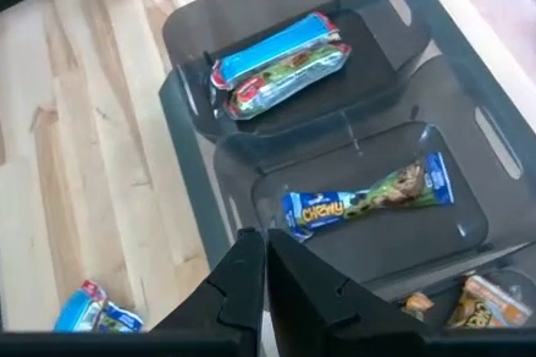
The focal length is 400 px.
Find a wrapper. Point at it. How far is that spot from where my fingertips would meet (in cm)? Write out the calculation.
Where the fingertips would meet: at (272, 250), depth ≈ 10.9 cm
Wrapper: at (415, 186), depth ≈ 30.9 cm
Forward = object depth − fingertip depth = 30.9 − 10.9 = 20.0 cm
Right of the fingertips ≈ 13.1 cm
Down from the fingertips ≈ -1.5 cm
Total distance = √(forward² + right² + down²) = √(20.0² + 13.1² + (-1.5)²) = 24.0 cm
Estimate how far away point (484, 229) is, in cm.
30.8
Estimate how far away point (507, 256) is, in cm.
30.1
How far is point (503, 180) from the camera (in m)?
0.32
